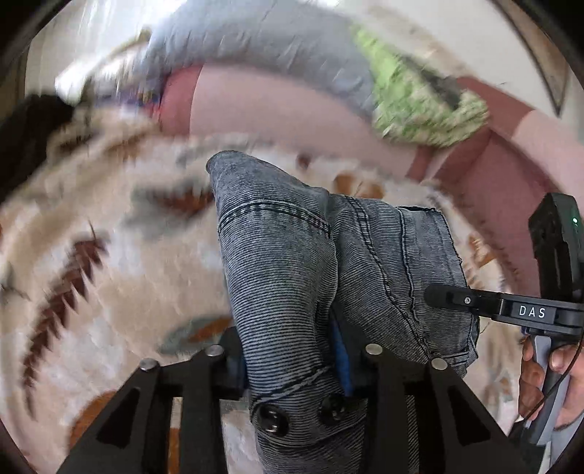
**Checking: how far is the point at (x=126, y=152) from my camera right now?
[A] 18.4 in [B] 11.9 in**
B

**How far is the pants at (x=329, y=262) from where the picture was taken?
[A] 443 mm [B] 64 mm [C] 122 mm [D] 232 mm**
C

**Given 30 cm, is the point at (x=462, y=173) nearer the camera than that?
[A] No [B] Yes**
A

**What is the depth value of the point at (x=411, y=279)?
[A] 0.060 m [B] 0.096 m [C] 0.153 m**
C

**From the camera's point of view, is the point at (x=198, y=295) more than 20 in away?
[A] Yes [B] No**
B

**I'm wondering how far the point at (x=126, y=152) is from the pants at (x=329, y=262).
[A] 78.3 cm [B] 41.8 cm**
B

